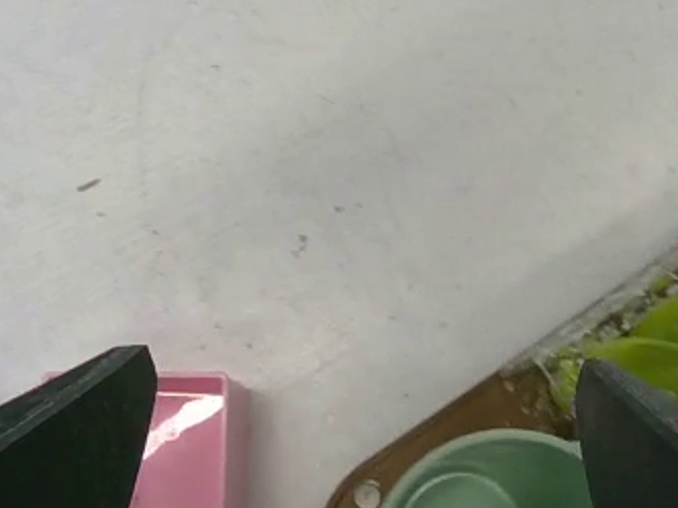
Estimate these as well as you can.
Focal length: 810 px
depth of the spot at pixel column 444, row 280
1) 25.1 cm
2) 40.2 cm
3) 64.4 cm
2
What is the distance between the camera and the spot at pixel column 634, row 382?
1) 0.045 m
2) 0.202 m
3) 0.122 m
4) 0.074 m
3
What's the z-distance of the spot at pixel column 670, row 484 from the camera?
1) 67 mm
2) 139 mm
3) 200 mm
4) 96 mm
4
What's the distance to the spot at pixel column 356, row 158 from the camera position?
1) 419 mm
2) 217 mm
1
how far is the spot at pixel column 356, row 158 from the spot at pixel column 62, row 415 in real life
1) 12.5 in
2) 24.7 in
1
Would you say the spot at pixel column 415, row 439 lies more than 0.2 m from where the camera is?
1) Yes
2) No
1
